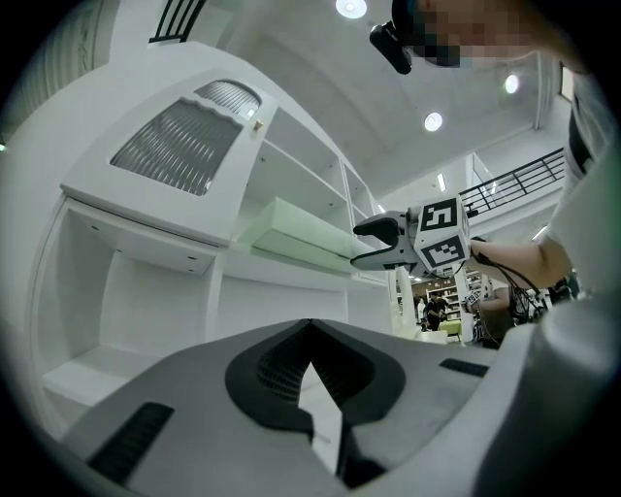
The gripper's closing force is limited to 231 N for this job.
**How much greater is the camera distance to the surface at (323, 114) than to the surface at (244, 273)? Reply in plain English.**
How much farther the surface at (323, 114) is than the surface at (244, 273) from the camera: 9.2 ft.

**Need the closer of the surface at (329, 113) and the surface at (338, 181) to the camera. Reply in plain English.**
Depth-wise, of the surface at (329, 113) and the surface at (338, 181), the nearer is the surface at (338, 181).

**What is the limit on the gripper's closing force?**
231 N

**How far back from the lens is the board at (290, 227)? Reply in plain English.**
The estimated depth of the board at (290, 227) from the camera is 0.7 ft.

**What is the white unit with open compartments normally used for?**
It is normally used for storing or displaying things.

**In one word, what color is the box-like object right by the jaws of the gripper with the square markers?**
Green

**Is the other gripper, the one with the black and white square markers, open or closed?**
Its jaws are open.

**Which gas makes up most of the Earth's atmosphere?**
Nitrogen

